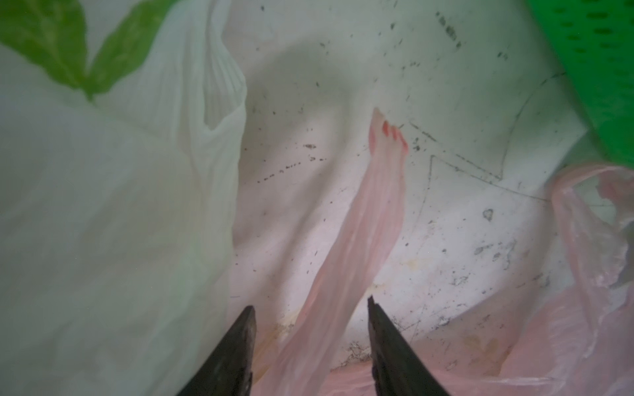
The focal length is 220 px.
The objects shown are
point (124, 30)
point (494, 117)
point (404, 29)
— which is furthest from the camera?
point (494, 117)

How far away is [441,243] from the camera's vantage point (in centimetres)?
14.6

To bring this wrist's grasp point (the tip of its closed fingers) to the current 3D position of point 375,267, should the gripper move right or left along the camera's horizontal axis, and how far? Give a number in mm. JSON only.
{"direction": "right", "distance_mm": 39}

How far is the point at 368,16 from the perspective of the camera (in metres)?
0.091

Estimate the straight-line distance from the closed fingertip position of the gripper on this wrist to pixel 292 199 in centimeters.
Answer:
5.1

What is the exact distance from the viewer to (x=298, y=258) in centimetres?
12.4

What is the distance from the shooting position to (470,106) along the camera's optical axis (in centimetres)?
11.6

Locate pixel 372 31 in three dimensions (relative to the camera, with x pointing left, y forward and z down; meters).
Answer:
(-0.026, 0.093, -0.063)

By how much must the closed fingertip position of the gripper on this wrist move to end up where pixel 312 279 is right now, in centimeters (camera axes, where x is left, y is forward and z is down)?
(0.0, 3.6, -0.3)

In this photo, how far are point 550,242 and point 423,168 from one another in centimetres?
14.2

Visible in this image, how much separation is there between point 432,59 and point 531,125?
0.263 feet

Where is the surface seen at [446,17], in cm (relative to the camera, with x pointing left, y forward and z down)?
(-6.0, 9.8, -7.2)

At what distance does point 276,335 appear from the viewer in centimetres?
14.1

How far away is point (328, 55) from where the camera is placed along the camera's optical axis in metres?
0.093

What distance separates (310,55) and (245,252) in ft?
0.300

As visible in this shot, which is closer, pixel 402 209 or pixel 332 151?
pixel 332 151

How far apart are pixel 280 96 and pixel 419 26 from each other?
67mm

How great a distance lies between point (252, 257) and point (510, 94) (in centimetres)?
16.0

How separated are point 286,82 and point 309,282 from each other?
4.00 inches

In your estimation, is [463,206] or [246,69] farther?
[463,206]

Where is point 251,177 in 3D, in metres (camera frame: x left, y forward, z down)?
(0.028, 0.103, -0.006)

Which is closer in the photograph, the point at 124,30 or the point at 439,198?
the point at 124,30

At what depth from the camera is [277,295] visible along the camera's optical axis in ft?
0.426

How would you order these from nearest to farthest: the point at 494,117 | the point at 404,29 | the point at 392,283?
the point at 404,29, the point at 494,117, the point at 392,283

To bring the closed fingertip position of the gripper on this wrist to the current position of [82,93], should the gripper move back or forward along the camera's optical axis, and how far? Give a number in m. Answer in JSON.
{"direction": "back", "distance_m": 0.021}

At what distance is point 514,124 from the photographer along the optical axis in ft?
0.415

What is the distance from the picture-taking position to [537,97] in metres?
0.124
